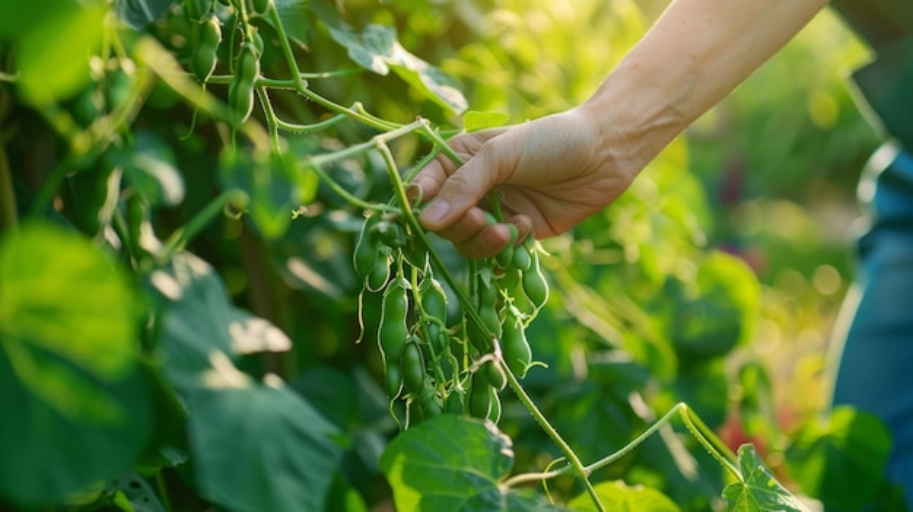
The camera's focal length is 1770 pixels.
Operator: For this photo, is the point at column 142, row 0 or the green leaf located at column 204, row 323 closer to the camera?
Robot: The green leaf located at column 204, row 323
Operator: Tell me the distance between the green leaf located at column 204, row 323 and the green bean pod located at column 394, row 321. (Unit: meters)
Robot: Around 0.17 m
Operator: Pick the farther one: the point at column 563, row 413 or the cluster of bean pods located at column 445, row 323.
Robot: The point at column 563, row 413
